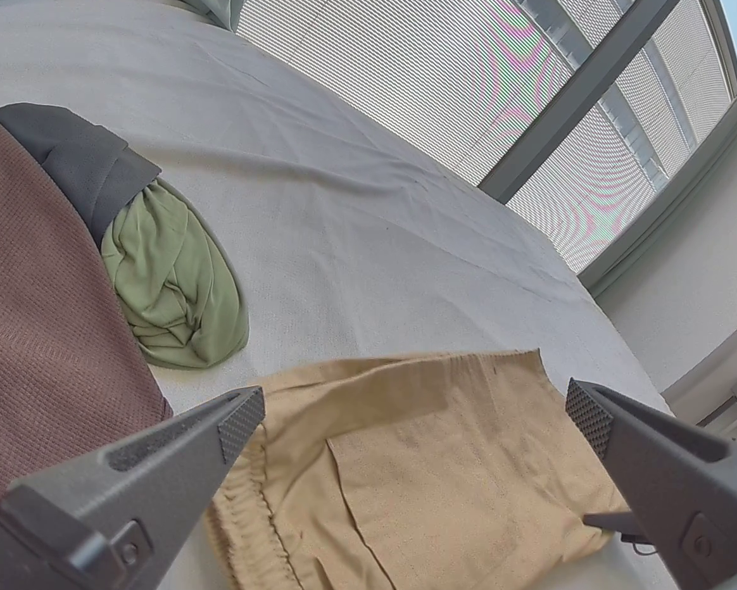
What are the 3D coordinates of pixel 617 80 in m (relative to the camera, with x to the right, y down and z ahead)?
(1.088, -0.900, 0.972)

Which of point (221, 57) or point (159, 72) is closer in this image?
point (159, 72)

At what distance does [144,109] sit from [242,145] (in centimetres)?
13.7

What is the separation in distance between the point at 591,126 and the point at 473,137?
0.581 m

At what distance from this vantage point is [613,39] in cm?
88.9

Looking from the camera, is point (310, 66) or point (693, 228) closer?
point (310, 66)

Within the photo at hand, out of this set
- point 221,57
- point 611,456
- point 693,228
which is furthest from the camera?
point 693,228

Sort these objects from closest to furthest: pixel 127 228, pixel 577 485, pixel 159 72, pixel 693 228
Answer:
pixel 127 228
pixel 577 485
pixel 159 72
pixel 693 228

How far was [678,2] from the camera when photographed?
66.7cm

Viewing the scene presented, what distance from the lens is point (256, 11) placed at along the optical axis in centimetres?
76.0

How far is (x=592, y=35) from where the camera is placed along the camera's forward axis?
914mm

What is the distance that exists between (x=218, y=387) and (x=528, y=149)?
1.507 meters

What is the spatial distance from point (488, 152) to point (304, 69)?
2.853ft

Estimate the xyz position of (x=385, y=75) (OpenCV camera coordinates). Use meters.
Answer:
(0.044, -0.770, 0.987)

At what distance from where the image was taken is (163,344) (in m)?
0.201

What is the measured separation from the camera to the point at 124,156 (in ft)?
0.707

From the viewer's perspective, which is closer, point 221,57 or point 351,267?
point 351,267

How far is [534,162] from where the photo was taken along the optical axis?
4.162 ft

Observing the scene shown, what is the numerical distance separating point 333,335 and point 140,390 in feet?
0.553

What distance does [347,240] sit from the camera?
0.419m

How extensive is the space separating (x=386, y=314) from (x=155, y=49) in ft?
1.929

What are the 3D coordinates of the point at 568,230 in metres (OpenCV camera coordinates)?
(1.109, -0.327, 1.585)

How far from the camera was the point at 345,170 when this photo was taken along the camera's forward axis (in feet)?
1.820
